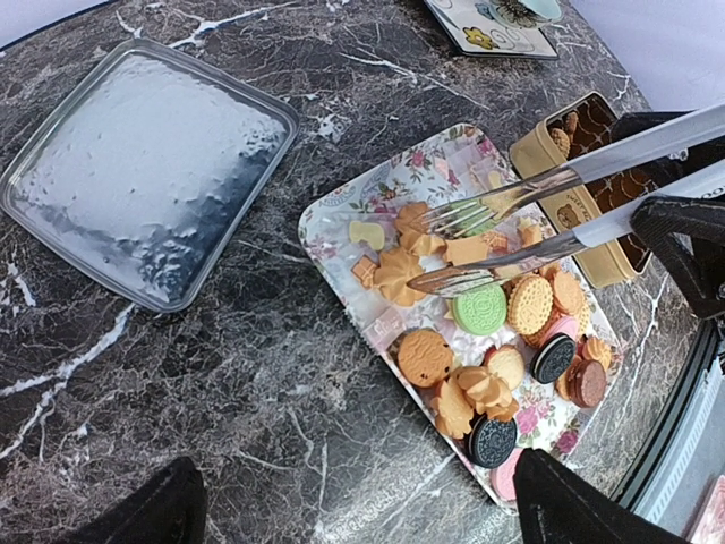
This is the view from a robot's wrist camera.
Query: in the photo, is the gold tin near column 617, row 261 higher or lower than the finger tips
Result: higher
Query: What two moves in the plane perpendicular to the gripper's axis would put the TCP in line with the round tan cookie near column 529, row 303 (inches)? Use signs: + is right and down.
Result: (+5.2, +1.8)
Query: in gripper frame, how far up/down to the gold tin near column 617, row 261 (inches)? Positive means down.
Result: +1.2
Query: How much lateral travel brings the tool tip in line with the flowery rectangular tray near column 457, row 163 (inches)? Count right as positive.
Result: +3.5
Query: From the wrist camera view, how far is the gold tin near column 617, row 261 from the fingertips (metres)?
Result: 0.345
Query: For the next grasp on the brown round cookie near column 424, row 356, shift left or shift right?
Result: right
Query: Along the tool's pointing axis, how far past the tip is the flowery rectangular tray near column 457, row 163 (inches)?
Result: 10.8
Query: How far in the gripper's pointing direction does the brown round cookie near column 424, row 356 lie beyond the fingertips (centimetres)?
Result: 15.4
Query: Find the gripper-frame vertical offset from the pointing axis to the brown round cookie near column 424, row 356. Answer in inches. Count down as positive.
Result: +2.8
